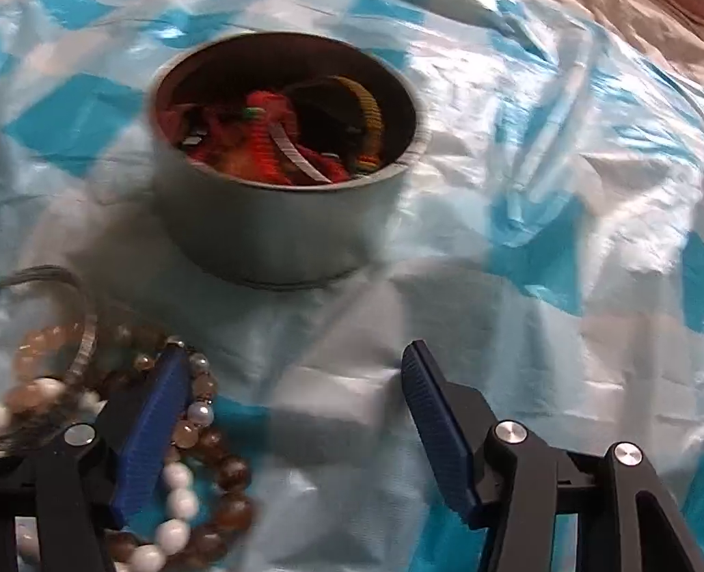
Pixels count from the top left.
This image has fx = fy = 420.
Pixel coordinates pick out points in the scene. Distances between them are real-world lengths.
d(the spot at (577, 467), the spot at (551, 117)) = 20 cm
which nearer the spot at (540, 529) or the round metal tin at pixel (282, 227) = the spot at (540, 529)
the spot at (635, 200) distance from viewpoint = 17 cm
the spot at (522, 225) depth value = 15 cm
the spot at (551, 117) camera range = 21 cm
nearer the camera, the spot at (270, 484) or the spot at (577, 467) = the spot at (577, 467)
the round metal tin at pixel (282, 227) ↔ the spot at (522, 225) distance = 9 cm
